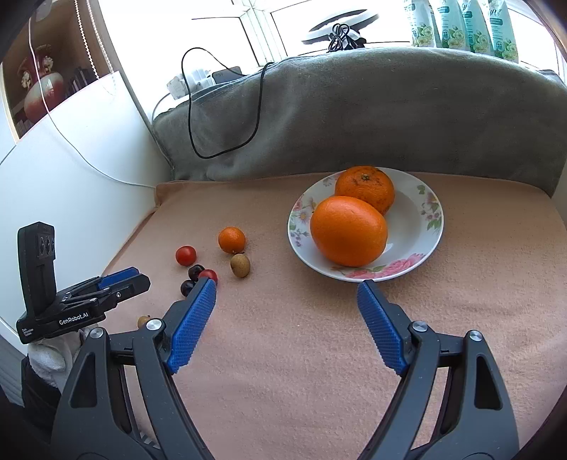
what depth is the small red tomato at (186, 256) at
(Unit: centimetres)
Maybe 30.2 cm.
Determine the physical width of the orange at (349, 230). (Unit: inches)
Approximately 2.9 in.
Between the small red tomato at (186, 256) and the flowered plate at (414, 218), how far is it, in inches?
Around 12.3 in, point to point.
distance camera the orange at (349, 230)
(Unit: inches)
The orange at (349, 230) sits about 7.1 in away.
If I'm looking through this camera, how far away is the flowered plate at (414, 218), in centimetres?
The flowered plate at (414, 218) sits about 21.8 cm away.
